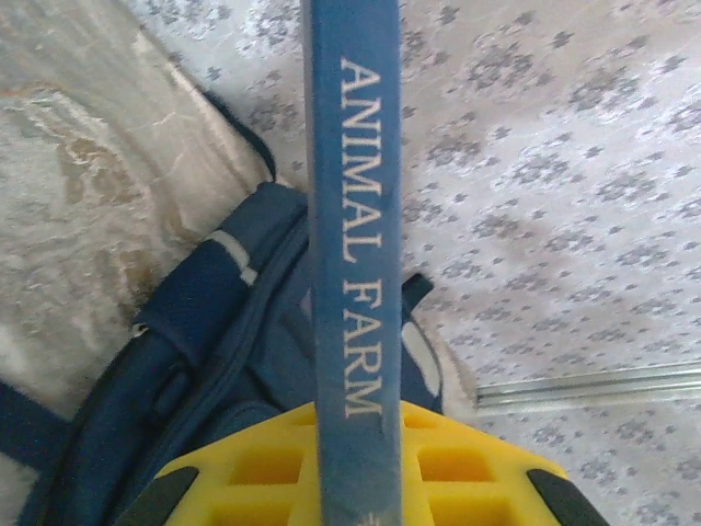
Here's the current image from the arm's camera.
point x=496, y=230/point x=598, y=60 closer to camera:
Point x=598, y=60.
point x=429, y=194 camera depth:
18.2 inches.
depth reading for point x=540, y=205:
17.8 inches.
point x=429, y=194 ↔ point x=598, y=60 distance:
7.5 inches.
point x=485, y=113/point x=32, y=273 closer to camera:
Point x=32, y=273.
point x=26, y=219 camera distance:
9.4 inches.
distance point x=26, y=219 to point x=540, y=205:
17.4 inches.
